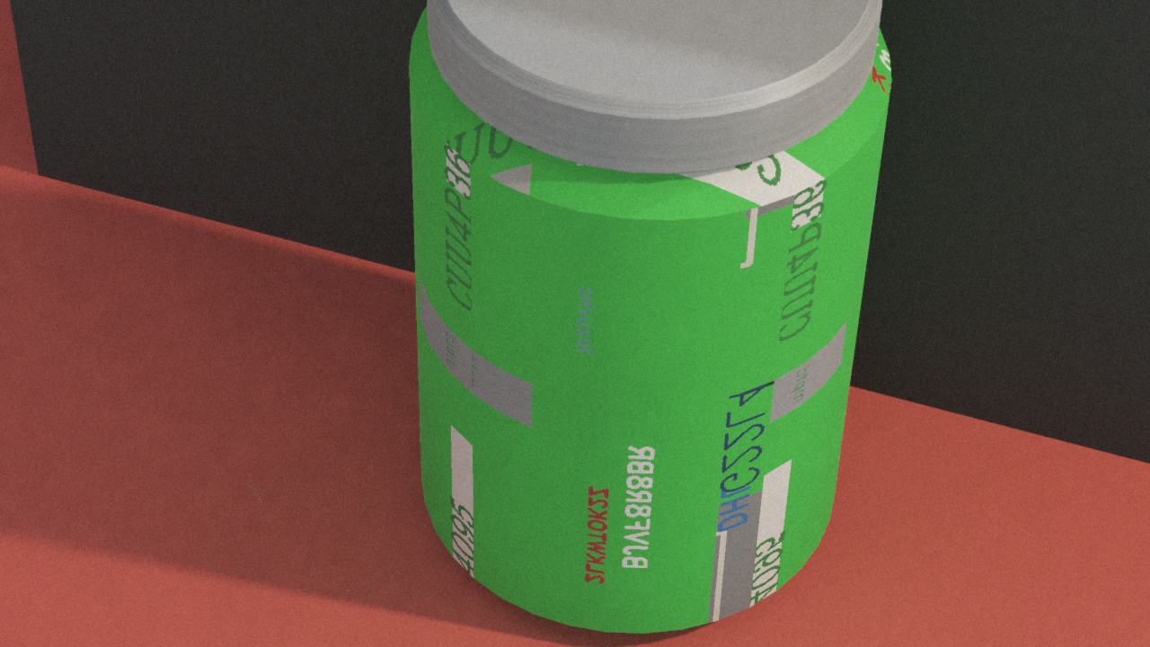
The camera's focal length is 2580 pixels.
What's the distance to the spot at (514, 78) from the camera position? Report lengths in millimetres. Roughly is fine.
~402 mm
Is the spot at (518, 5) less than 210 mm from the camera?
no
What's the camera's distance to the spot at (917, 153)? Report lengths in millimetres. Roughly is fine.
~488 mm
